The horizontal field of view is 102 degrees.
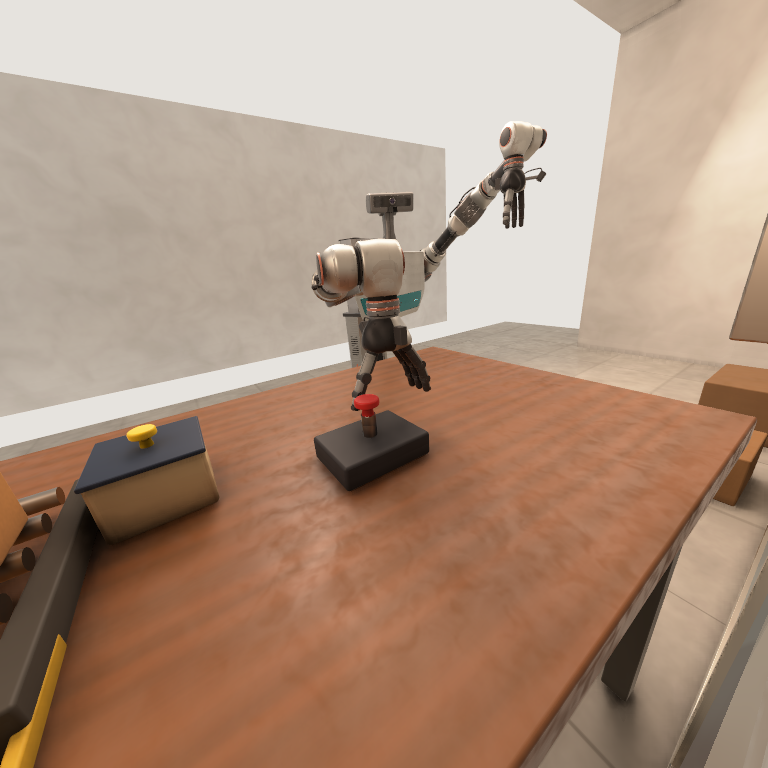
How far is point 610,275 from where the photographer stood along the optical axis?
3433 millimetres

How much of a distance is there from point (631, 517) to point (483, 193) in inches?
47.42

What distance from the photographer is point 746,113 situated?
2424 millimetres

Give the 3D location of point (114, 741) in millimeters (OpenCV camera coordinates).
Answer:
(-205, 272, 235)

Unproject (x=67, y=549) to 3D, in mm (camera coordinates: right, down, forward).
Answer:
(-368, 192, 359)

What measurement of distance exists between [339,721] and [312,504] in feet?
0.817

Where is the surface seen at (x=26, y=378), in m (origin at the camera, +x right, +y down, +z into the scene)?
(-3.762, -0.058, 3.249)

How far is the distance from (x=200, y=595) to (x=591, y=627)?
395 millimetres

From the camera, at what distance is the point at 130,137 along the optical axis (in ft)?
10.629

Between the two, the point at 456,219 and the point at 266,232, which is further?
the point at 266,232

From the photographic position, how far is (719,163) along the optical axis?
8.524 feet

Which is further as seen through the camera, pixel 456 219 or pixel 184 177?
pixel 184 177

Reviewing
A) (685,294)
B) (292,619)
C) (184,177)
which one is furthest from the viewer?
(184,177)

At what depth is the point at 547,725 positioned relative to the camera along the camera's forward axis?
0.227 metres

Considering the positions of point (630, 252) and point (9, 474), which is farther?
point (630, 252)

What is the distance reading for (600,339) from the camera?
3.679 meters

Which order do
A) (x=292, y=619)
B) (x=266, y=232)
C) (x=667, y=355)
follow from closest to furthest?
(x=292, y=619) < (x=667, y=355) < (x=266, y=232)

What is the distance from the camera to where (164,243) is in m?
3.604

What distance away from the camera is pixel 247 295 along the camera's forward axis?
4228 mm

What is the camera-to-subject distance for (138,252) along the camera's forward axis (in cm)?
349.7

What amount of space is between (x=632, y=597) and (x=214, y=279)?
15.287ft

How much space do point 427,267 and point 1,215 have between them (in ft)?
13.690

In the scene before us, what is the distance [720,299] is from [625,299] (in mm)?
727
